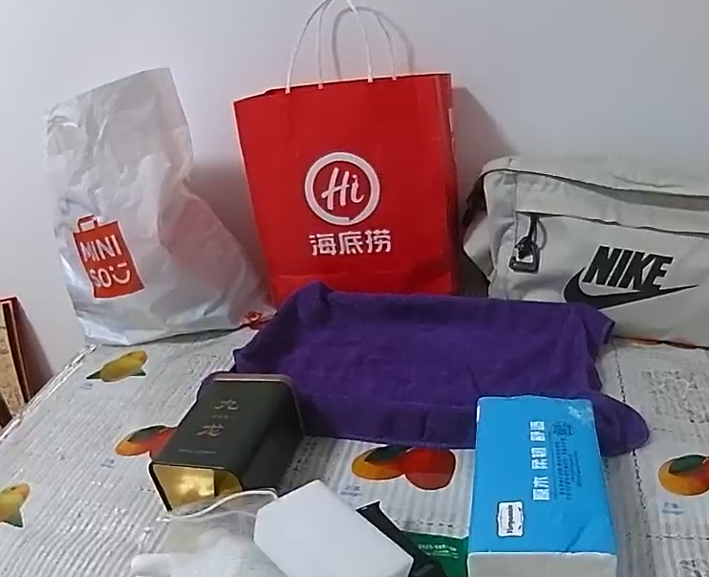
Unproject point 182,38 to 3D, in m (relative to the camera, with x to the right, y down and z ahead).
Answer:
(-0.240, -0.351, 0.740)

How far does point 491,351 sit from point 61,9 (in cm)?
79.1

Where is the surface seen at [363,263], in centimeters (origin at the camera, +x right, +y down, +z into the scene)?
(1.0, -2.9, 69.1)

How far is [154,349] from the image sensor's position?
71.1cm

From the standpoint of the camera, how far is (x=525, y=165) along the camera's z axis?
0.612 m

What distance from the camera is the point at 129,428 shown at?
0.561m

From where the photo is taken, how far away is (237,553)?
0.324m

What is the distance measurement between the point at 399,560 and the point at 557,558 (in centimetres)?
8.9

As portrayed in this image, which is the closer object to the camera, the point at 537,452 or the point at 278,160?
the point at 537,452

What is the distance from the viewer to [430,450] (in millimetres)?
466

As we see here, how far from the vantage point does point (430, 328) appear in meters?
0.642

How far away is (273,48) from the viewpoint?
727 millimetres

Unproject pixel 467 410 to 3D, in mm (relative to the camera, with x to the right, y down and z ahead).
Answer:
(89, 95, 450)

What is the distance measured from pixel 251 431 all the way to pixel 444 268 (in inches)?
13.19

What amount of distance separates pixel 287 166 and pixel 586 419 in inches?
17.06

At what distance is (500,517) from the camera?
1.031ft

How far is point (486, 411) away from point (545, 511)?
111mm

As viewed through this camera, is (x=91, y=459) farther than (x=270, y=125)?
No

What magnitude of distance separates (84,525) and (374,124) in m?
0.483

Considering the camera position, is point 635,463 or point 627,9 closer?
point 635,463

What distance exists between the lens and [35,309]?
3.162 ft

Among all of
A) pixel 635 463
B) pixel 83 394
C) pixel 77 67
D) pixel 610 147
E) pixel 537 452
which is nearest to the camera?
pixel 537 452

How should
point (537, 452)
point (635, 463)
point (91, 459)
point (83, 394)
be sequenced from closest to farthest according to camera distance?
point (537, 452) < point (635, 463) < point (91, 459) < point (83, 394)
